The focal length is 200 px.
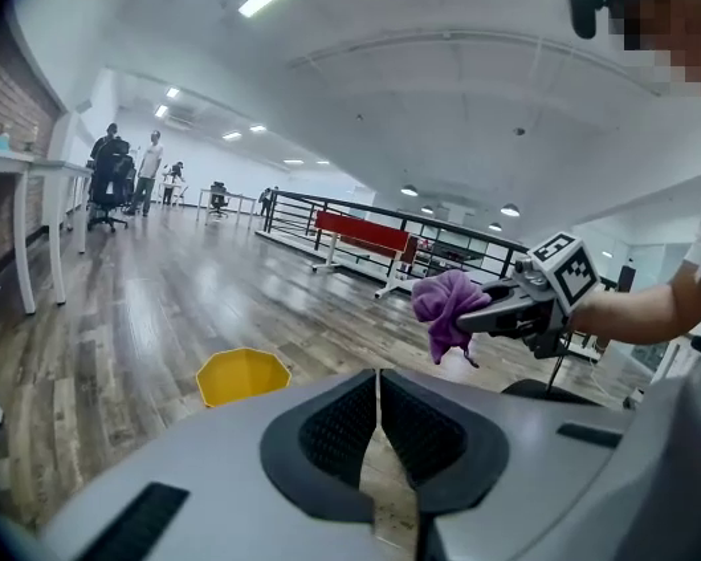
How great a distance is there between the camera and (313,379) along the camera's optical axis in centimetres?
84.8

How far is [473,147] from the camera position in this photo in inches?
129.00

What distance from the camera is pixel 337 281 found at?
233.5 cm

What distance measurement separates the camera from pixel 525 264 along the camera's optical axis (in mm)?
210

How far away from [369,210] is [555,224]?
570.1cm

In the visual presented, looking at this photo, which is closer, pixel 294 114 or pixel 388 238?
pixel 388 238

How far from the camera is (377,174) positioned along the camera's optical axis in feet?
17.19

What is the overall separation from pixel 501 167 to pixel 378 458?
537.8 cm

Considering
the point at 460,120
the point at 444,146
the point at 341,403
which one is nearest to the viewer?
the point at 341,403

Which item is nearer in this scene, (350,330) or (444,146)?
(350,330)

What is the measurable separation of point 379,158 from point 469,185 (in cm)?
256.4

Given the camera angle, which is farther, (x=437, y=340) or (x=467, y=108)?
(x=467, y=108)

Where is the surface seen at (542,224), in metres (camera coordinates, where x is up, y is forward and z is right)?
(1.634, 4.175, 5.577)

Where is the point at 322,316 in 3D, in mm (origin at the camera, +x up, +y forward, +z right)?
(-262, 1461, -206)

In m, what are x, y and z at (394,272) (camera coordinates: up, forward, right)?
(0.095, 2.318, 0.516)

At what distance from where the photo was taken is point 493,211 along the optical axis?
16.065ft

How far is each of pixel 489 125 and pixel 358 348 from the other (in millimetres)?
4347

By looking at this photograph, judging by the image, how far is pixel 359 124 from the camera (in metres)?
3.95

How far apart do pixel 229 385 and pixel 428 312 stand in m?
0.57

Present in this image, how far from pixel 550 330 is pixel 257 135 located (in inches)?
256.83

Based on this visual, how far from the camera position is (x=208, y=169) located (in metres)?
4.74

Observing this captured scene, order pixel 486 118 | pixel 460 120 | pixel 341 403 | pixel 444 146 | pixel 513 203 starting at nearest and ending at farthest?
pixel 341 403, pixel 486 118, pixel 460 120, pixel 444 146, pixel 513 203

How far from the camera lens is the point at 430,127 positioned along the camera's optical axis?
3304mm
